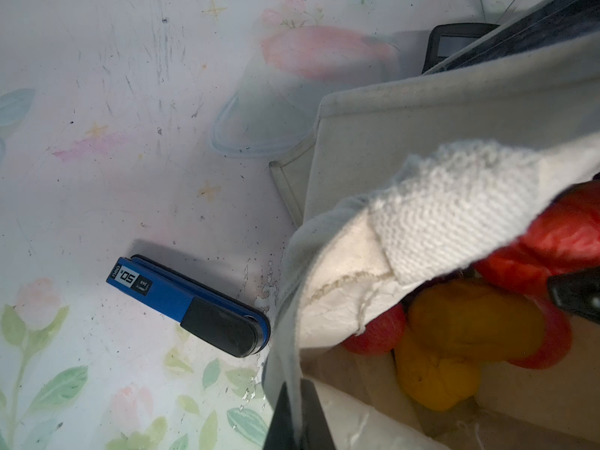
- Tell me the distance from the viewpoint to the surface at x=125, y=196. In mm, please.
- I'd estimate 264 mm.
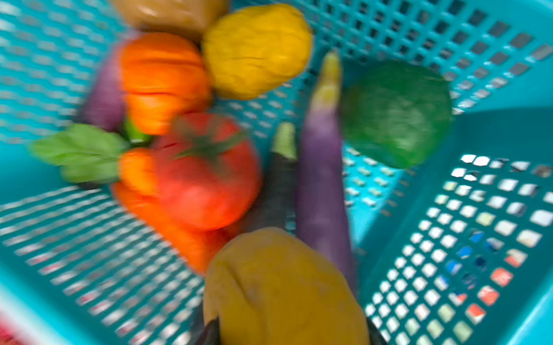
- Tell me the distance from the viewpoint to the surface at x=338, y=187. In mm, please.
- I'd estimate 182 mm.
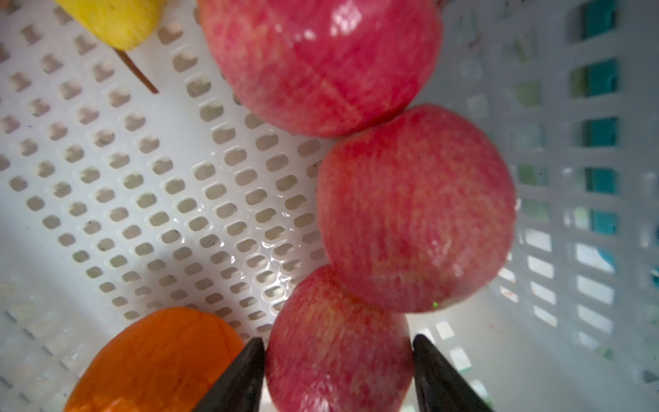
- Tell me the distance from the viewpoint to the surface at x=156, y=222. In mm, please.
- I'd estimate 113 mm.
